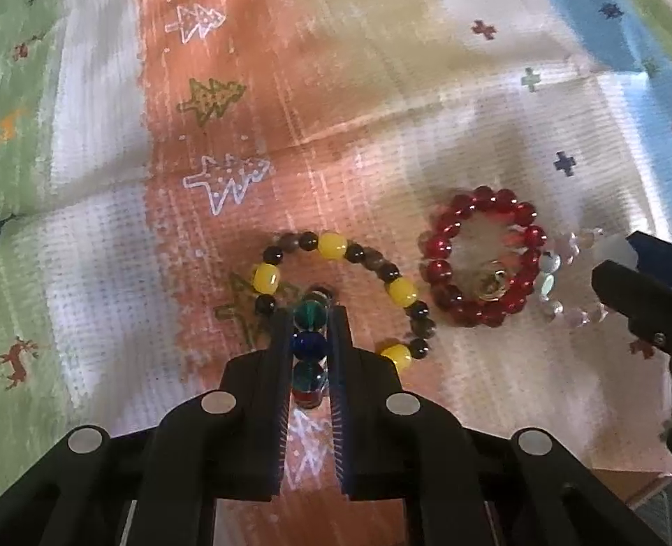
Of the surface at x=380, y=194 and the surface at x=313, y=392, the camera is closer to the surface at x=313, y=392.
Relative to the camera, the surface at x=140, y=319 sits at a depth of 19 cm.
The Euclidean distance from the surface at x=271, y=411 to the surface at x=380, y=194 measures 16 cm.
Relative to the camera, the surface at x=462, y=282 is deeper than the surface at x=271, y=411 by 13 cm.
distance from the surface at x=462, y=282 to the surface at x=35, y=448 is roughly 24 cm
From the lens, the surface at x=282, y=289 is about 21 cm away.
